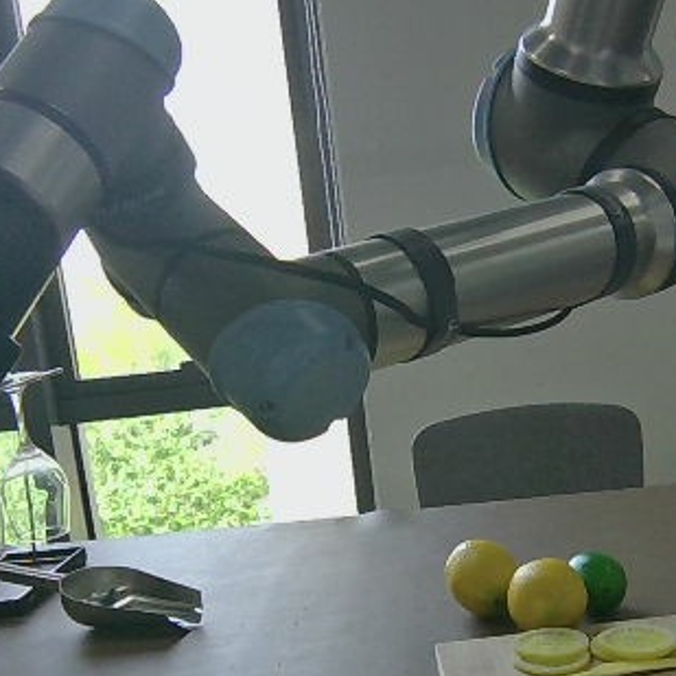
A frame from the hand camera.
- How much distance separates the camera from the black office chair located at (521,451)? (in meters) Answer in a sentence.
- I'd say 1.915 meters.
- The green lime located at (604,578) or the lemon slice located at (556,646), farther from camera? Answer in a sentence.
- The more distant is the green lime.
